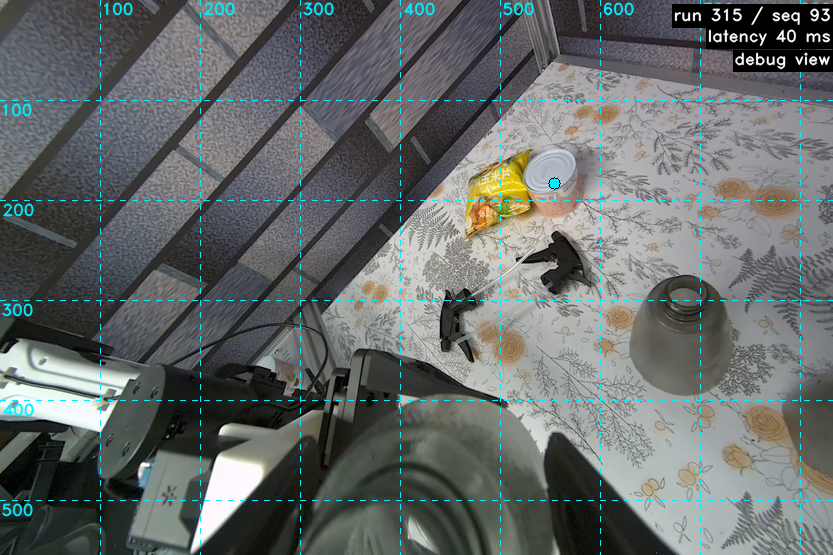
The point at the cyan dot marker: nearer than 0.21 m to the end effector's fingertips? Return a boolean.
False
